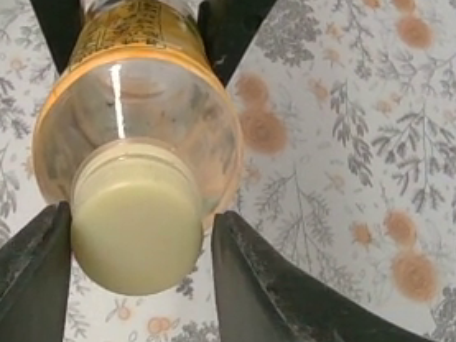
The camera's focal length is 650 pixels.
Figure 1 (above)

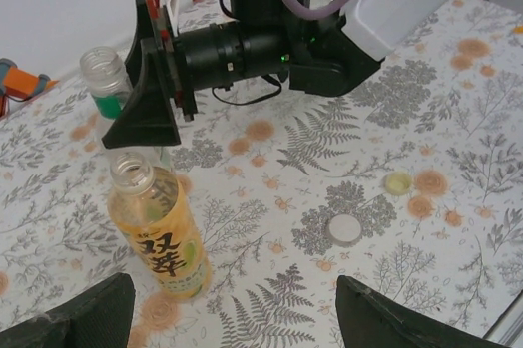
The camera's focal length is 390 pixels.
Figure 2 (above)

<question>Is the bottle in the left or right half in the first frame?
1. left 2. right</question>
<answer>1</answer>
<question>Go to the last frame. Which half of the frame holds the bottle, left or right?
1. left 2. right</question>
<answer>1</answer>
